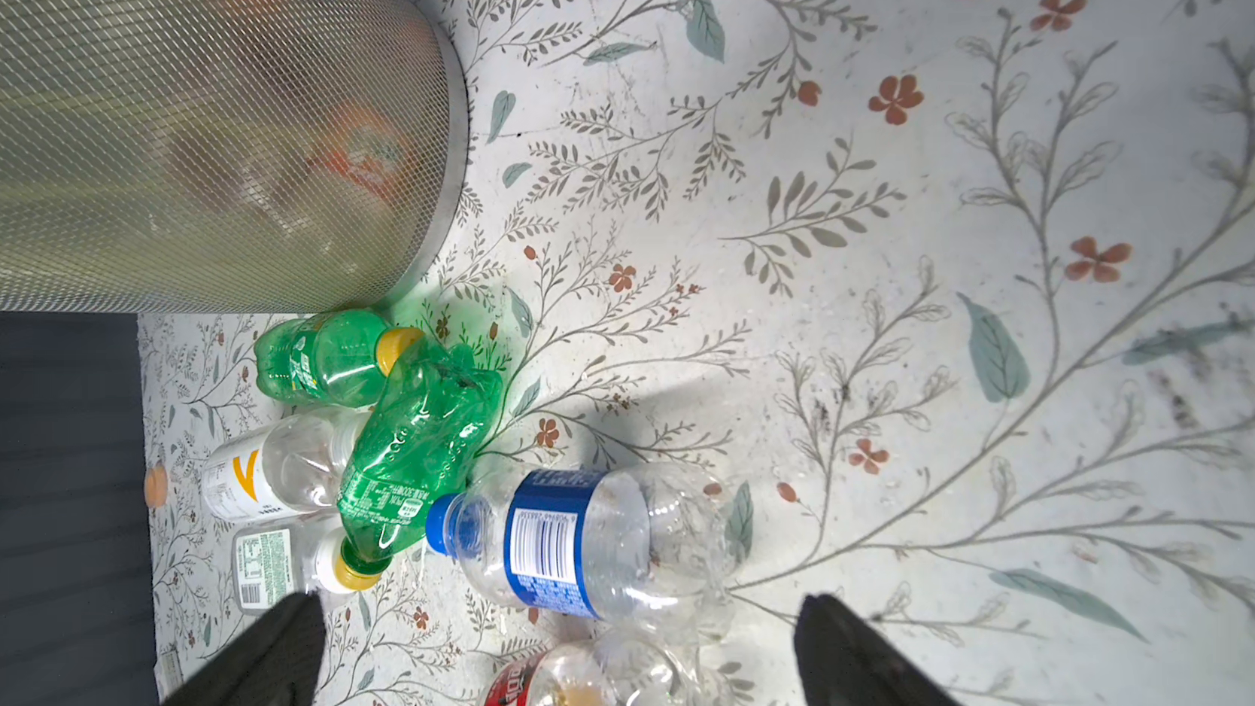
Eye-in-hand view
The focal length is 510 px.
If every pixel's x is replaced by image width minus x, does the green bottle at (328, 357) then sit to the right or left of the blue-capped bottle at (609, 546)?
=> Right
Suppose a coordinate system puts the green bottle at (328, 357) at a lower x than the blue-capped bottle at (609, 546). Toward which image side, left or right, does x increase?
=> Right
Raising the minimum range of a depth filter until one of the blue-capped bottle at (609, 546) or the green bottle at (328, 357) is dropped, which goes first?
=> The blue-capped bottle
